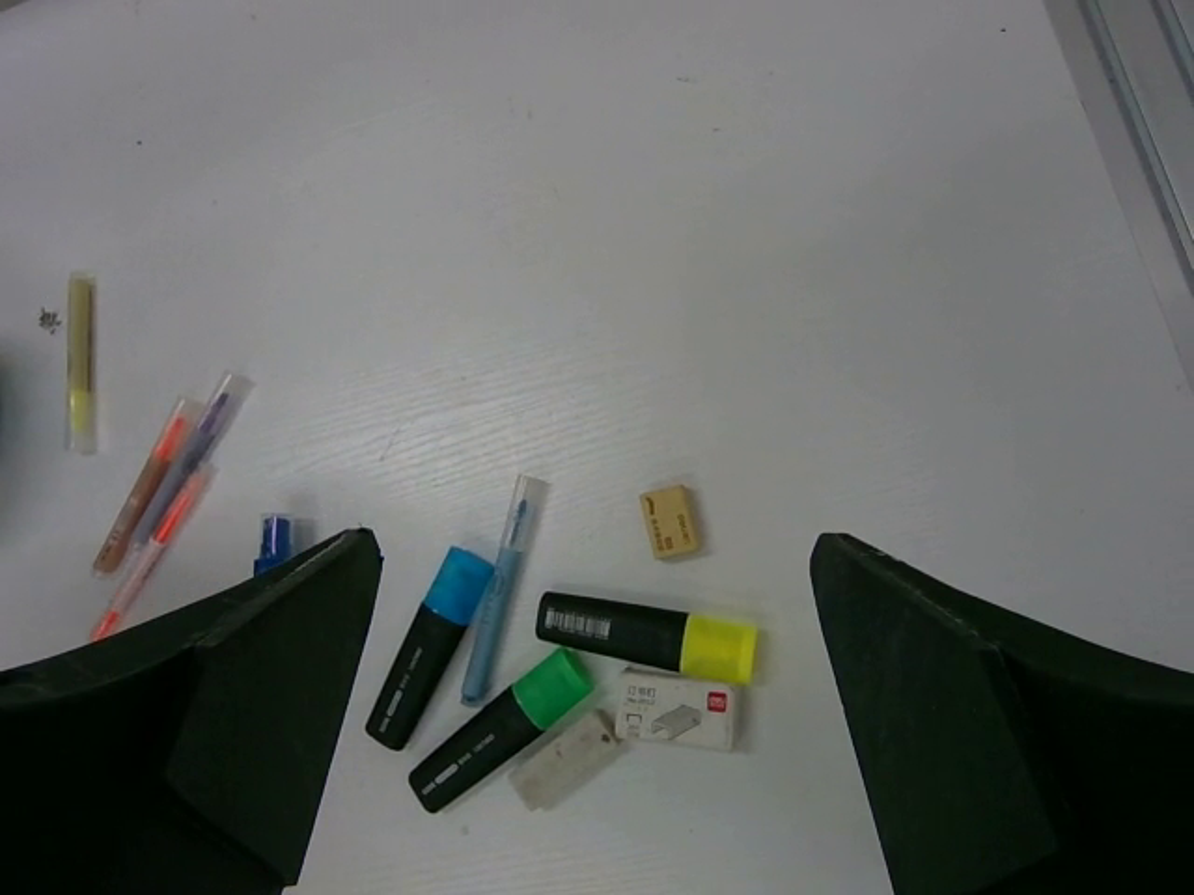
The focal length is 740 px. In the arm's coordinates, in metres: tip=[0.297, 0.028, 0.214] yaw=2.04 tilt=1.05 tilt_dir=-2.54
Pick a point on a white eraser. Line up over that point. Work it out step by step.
White eraser: pixel (661, 707)
Where the gripper would land: (701, 564)
Error right in the image ~ -0.019 m
Error up in the image ~ -0.064 m
Image right, in the arm's axes = (cos(yaw), sin(yaw)) = (cos(2.04), sin(2.04)) = (-0.452, 0.892)
Image up, in the arm's axes = (-sin(yaw), cos(yaw)) = (-0.892, -0.452)
Move = error right * image right + error up * image up = -0.019 * (-0.452, 0.892) + (-0.064) * (-0.892, -0.452) = (0.066, 0.012) m
Target = tip + move = (0.297, 0.028) + (0.066, 0.012) = (0.363, 0.040) m
Length of the move = sqrt(0.066**2 + 0.012**2) = 0.067 m
Already lined up (within 0.02 m)? 0.067 >= 0.02, so no
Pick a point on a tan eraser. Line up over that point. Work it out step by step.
Tan eraser: pixel (668, 517)
Where the gripper would land: (701, 564)
Error right in the image ~ -0.013 m
Error up in the image ~ 0.022 m
Image right, in the arm's axes = (cos(yaw), sin(yaw)) = (cos(2.04), sin(2.04)) = (-0.452, 0.892)
Image up, in the arm's axes = (-sin(yaw), cos(yaw)) = (-0.892, -0.452)
Move = error right * image right + error up * image up = -0.013 * (-0.452, 0.892) + 0.022 * (-0.892, -0.452) = (-0.014, -0.022) m
Target = tip + move = (0.297, 0.028) + (-0.014, -0.022) = (0.283, 0.006) m
Length of the move = sqrt((-0.014)**2 + (-0.022)**2) = 0.026 m
Already lined up (within 0.02 m)? 0.026 >= 0.02, so no
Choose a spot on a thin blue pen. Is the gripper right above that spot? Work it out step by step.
Thin blue pen: pixel (528, 498)
Where the gripper would land: (701, 564)
Error right in the image ~ -0.087 m
Error up in the image ~ 0.034 m
Image right, in the arm's axes = (cos(yaw), sin(yaw)) = (cos(2.04), sin(2.04)) = (-0.452, 0.892)
Image up, in the arm's axes = (-sin(yaw), cos(yaw)) = (-0.892, -0.452)
Move = error right * image right + error up * image up = -0.087 * (-0.452, 0.892) + 0.034 * (-0.892, -0.452) = (0.009, -0.093) m
Target = tip + move = (0.297, 0.028) + (0.009, -0.093) = (0.306, -0.065) m
Length of the move = sqrt(0.009**2 + (-0.093)**2) = 0.093 m
Lined up (within 0.02 m)? 0.093 >= 0.02, so no
